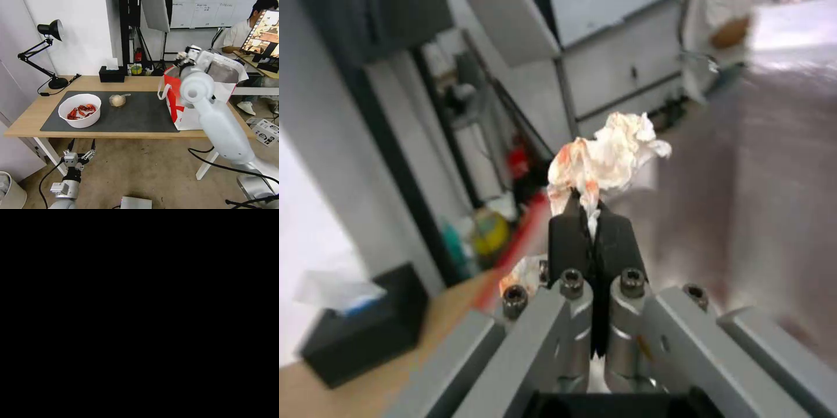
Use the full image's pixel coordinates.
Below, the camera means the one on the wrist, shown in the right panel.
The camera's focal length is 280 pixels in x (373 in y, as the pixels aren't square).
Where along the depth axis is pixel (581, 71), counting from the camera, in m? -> 2.735 m
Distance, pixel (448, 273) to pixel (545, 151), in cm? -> 233.3 cm
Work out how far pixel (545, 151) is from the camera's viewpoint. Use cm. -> 305.5 cm
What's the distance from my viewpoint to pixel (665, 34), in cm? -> 276.2 cm
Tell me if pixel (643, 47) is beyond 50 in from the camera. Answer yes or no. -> yes
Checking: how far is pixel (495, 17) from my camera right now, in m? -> 1.457 m
